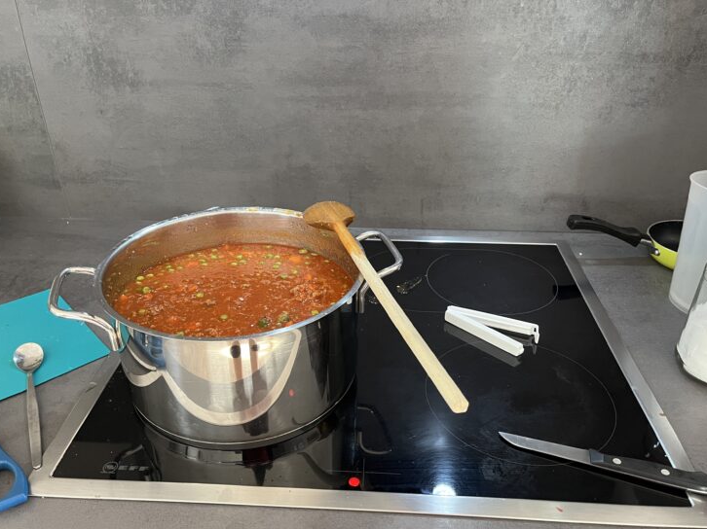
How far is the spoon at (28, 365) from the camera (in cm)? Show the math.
Edges: (33, 342), (33, 469)
Actual size across the line of sight ≈ 13.1 cm
Size in the image = 469 − 342 = 127 px
Focal length ≈ 580 px
Distance from the camera = focal length × actual size ÷ size in the image = 580 × 13.1 ÷ 127 = 59.8 cm
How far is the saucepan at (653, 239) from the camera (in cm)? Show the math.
Edges: (566, 224), (678, 245)
Actual size across the line of sight ≈ 16.8 cm
Size in the image = √((678 − 566)² + (245 − 224)²) = 114 px
Distance from the camera = focal length × actual size ÷ size in the image = 580 × 16.8 ÷ 114 = 85.5 cm
